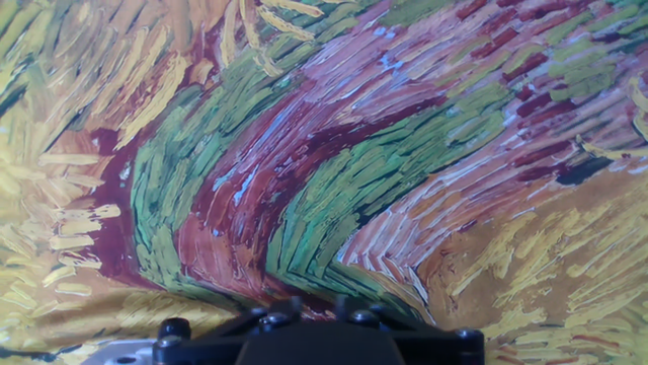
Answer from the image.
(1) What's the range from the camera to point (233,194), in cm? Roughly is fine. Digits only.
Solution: 43
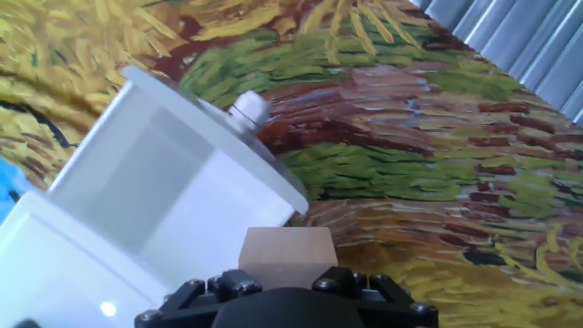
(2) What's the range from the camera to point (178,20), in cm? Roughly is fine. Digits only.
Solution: 47
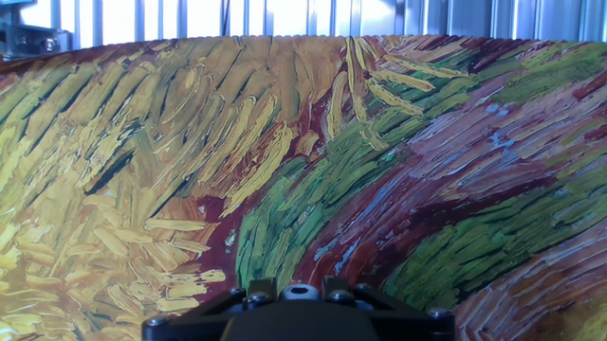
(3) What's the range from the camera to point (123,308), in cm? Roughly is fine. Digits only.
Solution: 42
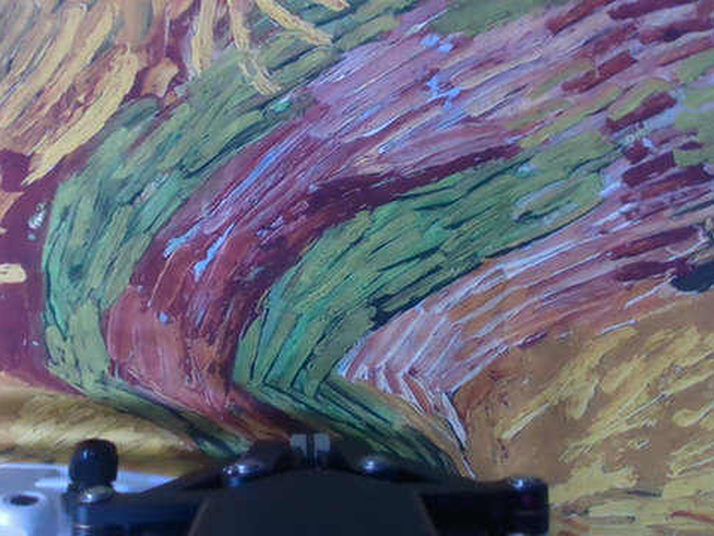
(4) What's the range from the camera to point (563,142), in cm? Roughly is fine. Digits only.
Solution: 43
